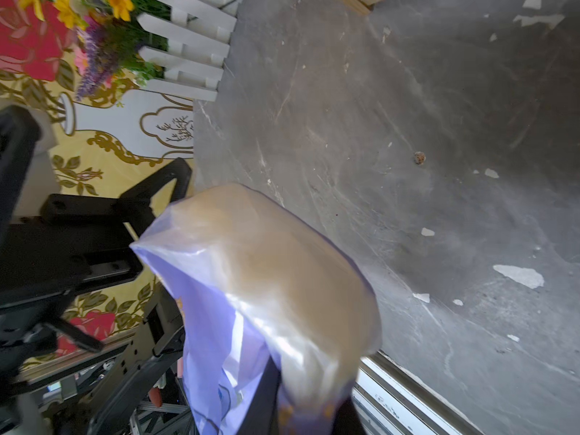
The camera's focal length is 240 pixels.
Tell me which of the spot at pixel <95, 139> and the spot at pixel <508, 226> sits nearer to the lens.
spot at pixel <508, 226>

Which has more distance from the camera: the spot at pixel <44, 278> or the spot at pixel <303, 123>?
spot at pixel <303, 123>

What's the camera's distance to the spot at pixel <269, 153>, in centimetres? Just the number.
34.6

